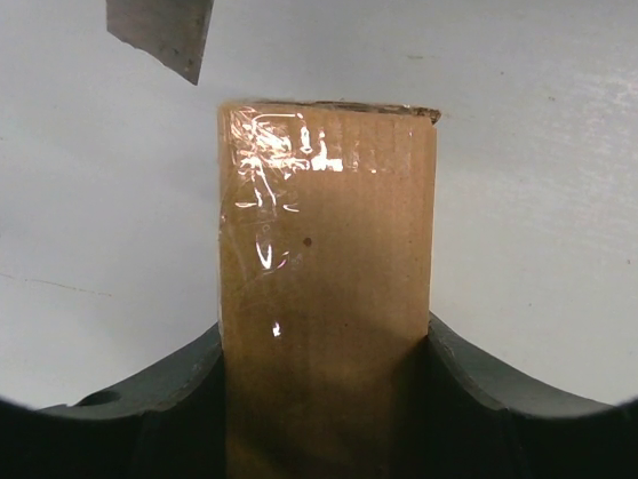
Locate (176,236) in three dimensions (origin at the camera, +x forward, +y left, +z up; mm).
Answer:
(233, 73, 2)

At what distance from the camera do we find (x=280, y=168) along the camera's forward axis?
0.100 meters

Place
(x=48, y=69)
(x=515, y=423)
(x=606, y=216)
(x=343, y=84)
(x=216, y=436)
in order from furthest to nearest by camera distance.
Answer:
(x=48, y=69)
(x=343, y=84)
(x=606, y=216)
(x=216, y=436)
(x=515, y=423)

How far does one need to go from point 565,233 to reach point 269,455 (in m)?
0.141

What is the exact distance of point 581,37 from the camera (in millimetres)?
169

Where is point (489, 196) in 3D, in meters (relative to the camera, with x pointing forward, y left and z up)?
(0.183, -0.071, 0.018)

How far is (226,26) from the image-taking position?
8.57 inches

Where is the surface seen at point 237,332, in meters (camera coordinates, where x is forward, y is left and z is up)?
(0.104, 0.019, -0.022)

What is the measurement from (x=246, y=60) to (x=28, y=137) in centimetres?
14.2

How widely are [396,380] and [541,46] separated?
0.147 m

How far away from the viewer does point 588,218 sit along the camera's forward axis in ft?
0.561

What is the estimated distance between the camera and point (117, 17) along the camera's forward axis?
85 millimetres

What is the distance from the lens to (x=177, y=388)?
82 mm

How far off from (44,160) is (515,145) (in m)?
0.249

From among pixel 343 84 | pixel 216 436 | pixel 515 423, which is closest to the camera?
pixel 515 423

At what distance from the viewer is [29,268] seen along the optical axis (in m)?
0.266

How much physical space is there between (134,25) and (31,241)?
227 millimetres

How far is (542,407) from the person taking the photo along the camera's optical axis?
66 millimetres

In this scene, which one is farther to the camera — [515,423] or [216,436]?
[216,436]

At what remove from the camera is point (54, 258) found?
0.852 ft

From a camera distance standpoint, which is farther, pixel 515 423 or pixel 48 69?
pixel 48 69

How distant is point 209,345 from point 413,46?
0.152 metres

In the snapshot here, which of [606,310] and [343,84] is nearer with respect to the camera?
[606,310]
